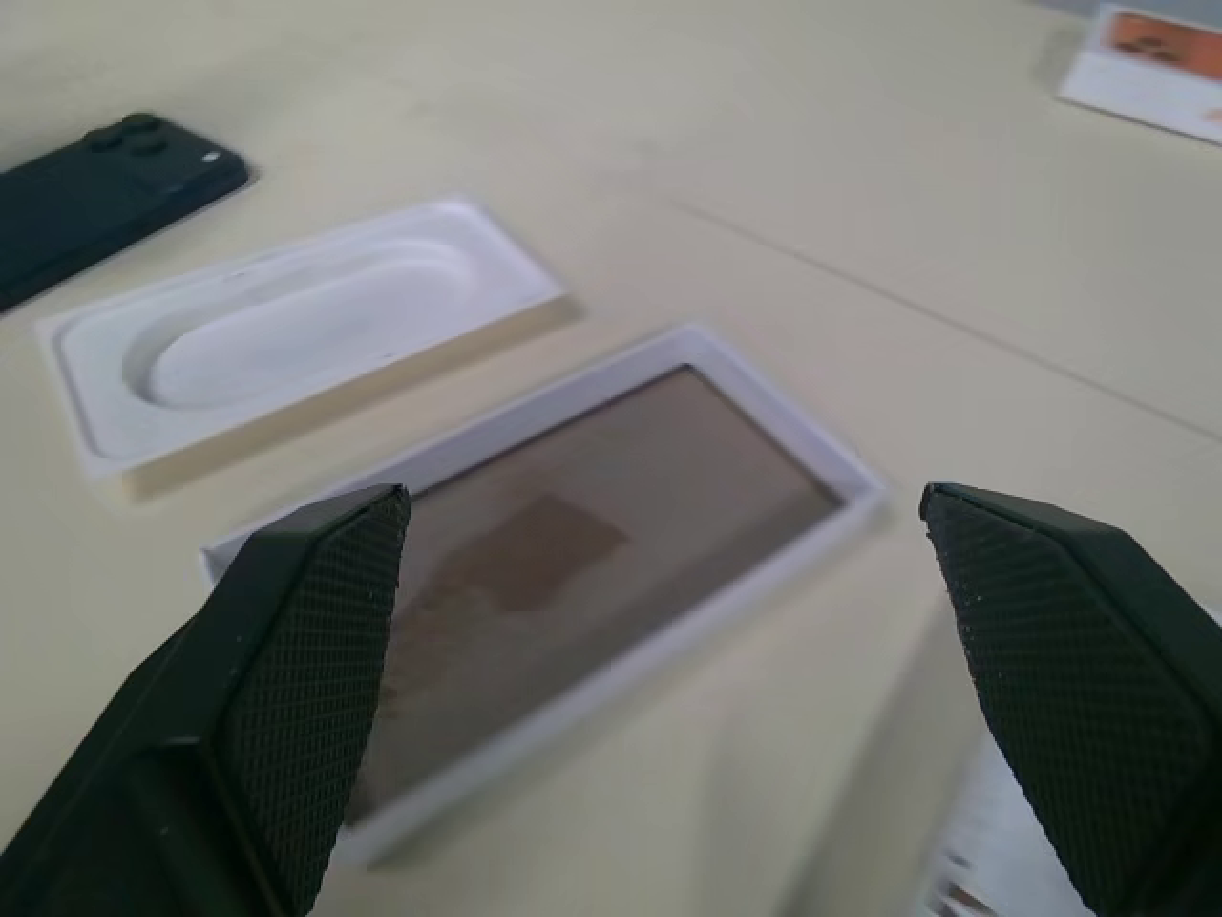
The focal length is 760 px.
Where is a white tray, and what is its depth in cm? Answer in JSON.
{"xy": [172, 363], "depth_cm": 27.3}
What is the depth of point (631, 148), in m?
0.369
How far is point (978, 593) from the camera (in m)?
0.089
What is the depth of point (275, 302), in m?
0.294
